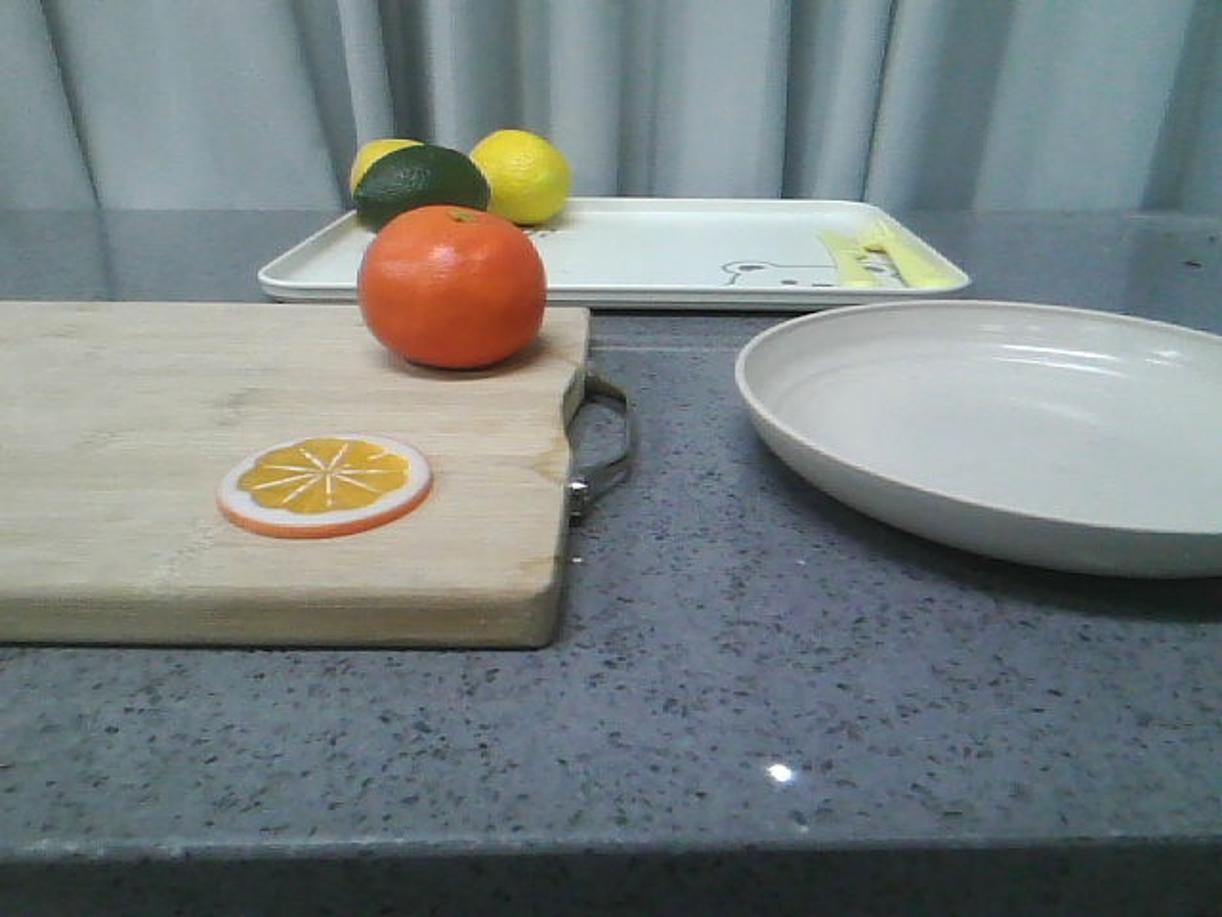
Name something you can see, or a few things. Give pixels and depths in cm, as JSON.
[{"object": "orange mandarin fruit", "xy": [445, 287], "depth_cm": 32.8}, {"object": "beige round plate", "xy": [1129, 407], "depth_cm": 35.4}, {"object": "grey curtain", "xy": [911, 107], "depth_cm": 73.5}]
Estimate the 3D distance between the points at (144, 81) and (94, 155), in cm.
7.1
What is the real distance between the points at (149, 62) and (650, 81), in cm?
39.7
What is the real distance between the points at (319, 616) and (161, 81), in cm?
67.4
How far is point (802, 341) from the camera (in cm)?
37.7
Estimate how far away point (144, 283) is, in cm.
80.3
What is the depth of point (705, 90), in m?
0.736
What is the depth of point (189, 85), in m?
0.718
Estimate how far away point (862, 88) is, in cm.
72.6
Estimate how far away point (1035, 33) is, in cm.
76.7
